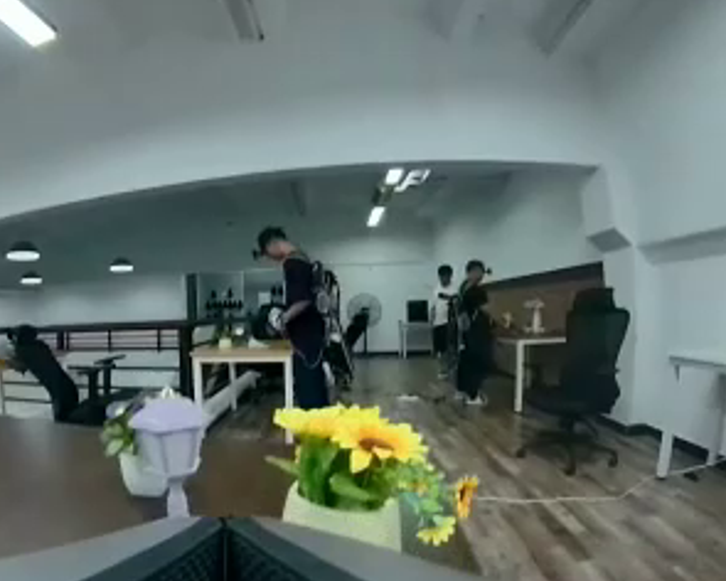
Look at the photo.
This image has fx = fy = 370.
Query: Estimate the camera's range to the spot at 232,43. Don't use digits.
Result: two hundred seventy-two centimetres
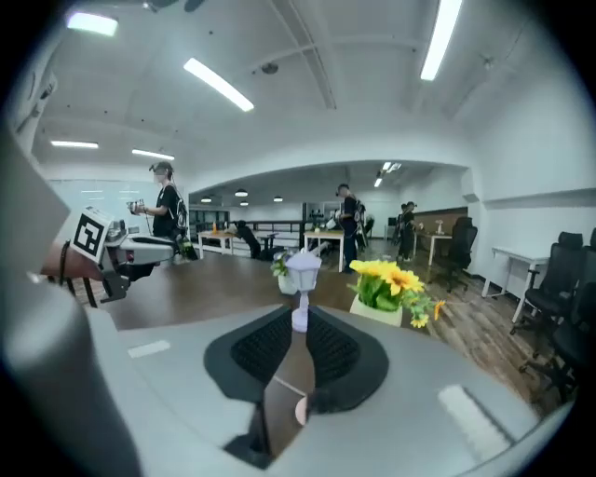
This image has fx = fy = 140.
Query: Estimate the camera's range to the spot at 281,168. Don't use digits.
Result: two hundred eighty-seven centimetres
